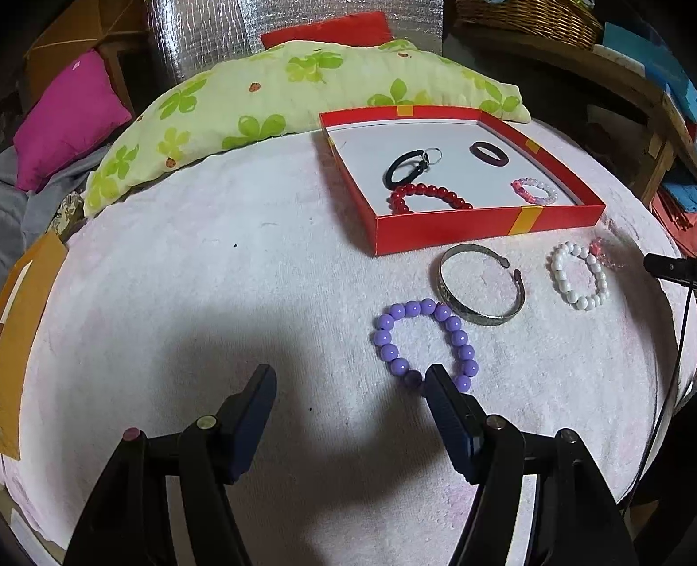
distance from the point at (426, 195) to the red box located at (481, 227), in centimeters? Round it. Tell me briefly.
Roughly 6 cm in a straight line.
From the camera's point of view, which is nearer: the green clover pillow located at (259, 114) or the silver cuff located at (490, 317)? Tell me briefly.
Should be the silver cuff.
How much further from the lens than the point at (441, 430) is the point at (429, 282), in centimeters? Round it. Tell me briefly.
About 8 cm.
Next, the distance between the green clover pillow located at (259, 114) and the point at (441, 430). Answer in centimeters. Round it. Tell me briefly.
About 43 cm, straight-line.
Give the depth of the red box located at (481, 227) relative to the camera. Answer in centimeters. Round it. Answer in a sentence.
It's roughly 18 cm from the lens.
